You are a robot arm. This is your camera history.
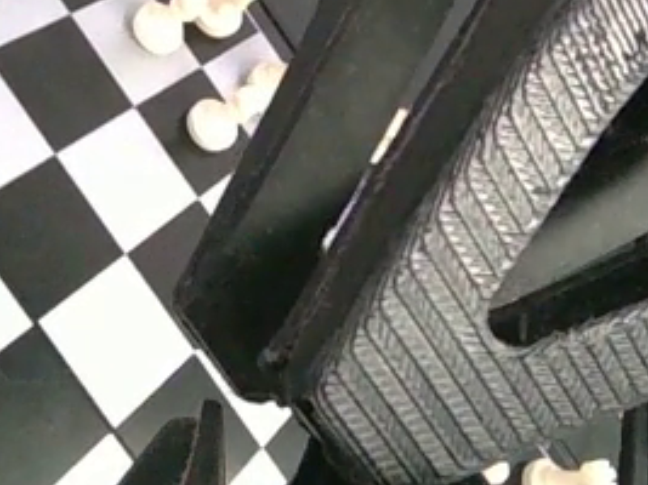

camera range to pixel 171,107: 0.27 m
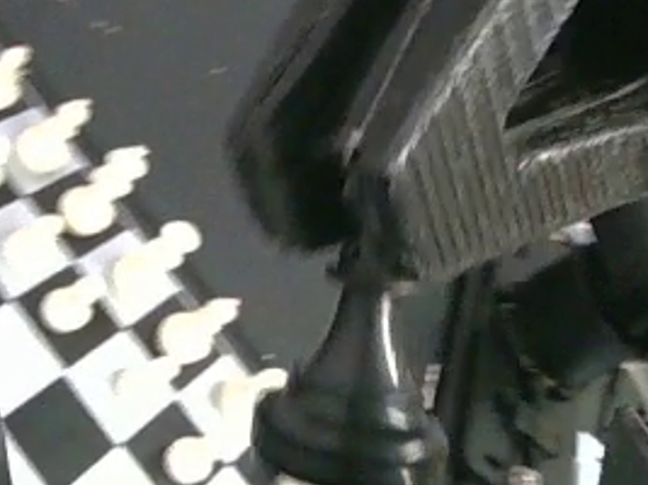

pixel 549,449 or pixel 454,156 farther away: Pixel 549,449
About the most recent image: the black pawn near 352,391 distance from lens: 0.09 m
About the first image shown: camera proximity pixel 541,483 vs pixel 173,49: Pixel 173,49
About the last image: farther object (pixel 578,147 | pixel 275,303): Pixel 275,303
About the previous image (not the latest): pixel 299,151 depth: 0.09 m
